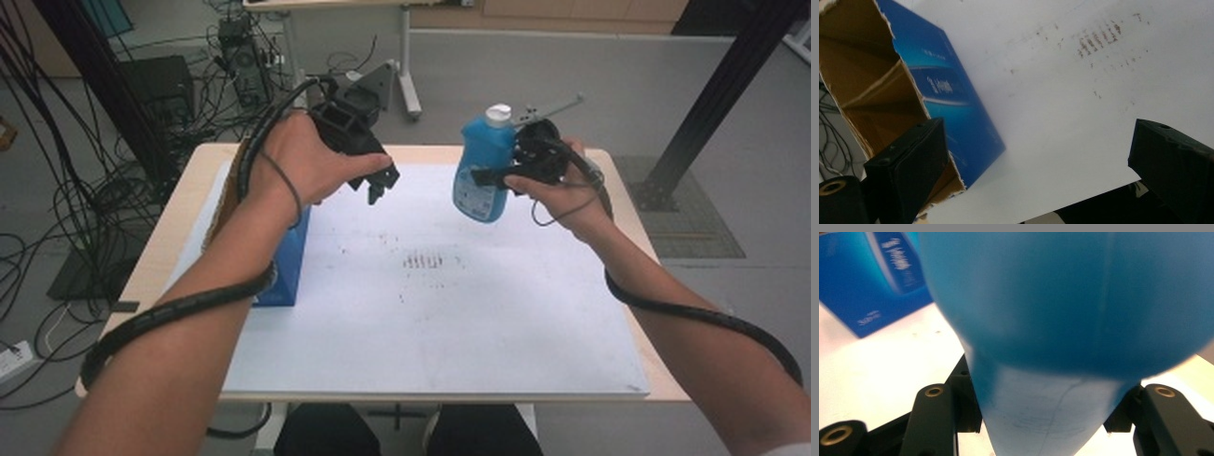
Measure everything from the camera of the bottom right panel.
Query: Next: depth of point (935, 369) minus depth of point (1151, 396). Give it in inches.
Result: approximately 10.0 inches
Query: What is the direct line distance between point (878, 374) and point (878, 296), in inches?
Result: approximately 5.0 inches
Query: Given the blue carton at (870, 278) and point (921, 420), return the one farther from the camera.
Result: the blue carton at (870, 278)
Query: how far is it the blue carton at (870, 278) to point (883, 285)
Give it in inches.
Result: approximately 0.8 inches
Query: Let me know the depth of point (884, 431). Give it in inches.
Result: approximately 2.4 inches
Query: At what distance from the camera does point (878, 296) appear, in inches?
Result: approximately 13.0 inches
